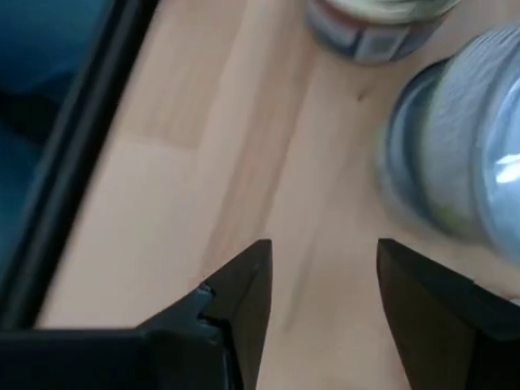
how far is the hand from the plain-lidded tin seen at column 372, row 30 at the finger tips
~10.6 cm
